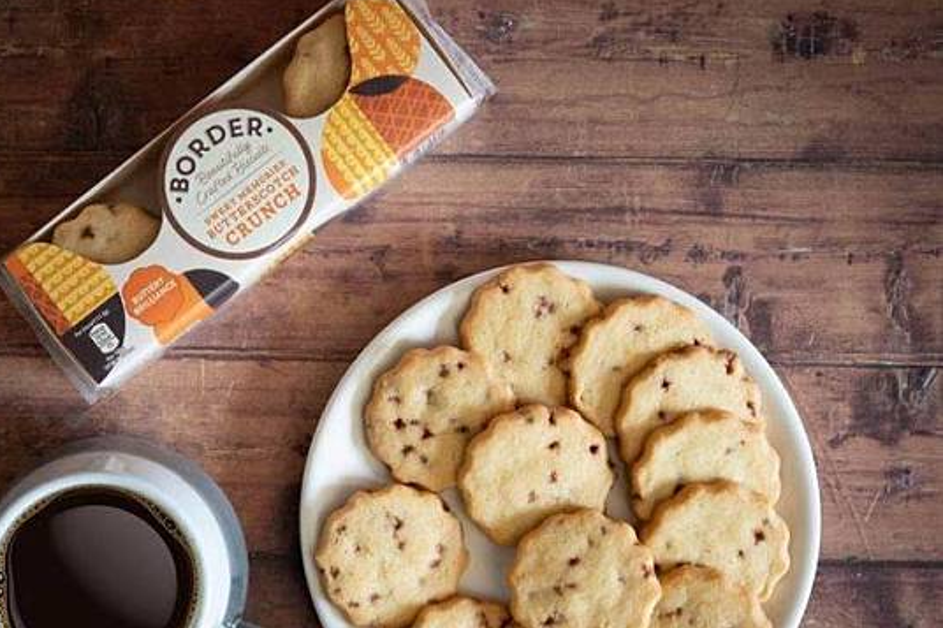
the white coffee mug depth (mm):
664
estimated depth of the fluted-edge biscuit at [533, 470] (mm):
710
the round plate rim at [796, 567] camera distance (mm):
716
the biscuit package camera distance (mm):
696
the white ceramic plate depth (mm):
725
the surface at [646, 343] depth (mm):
713
